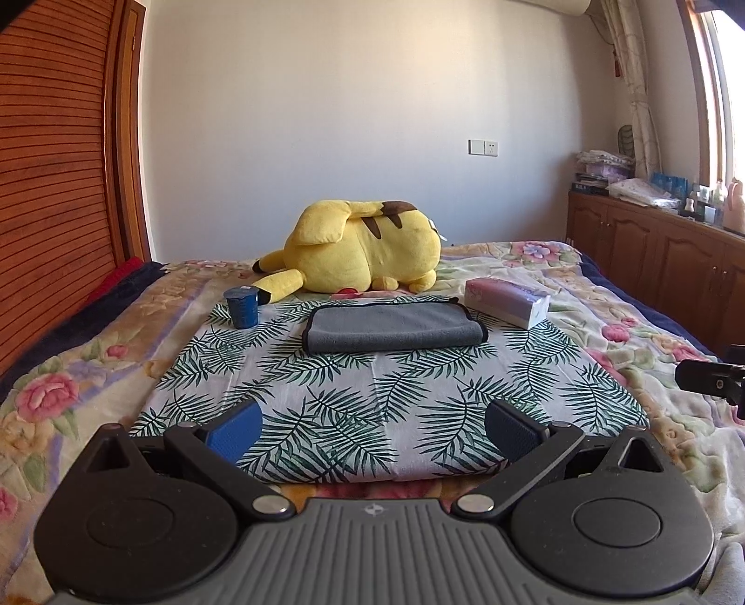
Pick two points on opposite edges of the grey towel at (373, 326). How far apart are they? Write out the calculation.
Physical size ≈ 28.4 cm
Edge pixels: (304, 330), (478, 321)
Size in pixels = sqrt((478 - 304)^2 + (330 - 321)^2) = 174 px
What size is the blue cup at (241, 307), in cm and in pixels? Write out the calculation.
Physical size ≈ 7.8 cm
Edge pixels: (241, 286), (241, 329)
Size in pixels = 329 - 286 = 43 px
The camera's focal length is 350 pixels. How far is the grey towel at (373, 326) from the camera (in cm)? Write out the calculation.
Depth = focal length * physical size / size in pixels = 350 * 28.4 / 174 = 57.1 cm
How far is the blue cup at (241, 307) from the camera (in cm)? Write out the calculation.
Depth = focal length * physical size / size in pixels = 350 * 7.8 / 43 = 63.5 cm
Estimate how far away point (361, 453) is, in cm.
32.9
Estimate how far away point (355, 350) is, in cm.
52.4
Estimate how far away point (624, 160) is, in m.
1.391
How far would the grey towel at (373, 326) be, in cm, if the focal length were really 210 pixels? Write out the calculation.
Depth = focal length * physical size / size in pixels = 210 * 28.4 / 174 = 34.3 cm
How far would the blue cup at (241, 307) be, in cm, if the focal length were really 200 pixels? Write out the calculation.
Depth = focal length * physical size / size in pixels = 200 * 7.8 / 43 = 36.3 cm
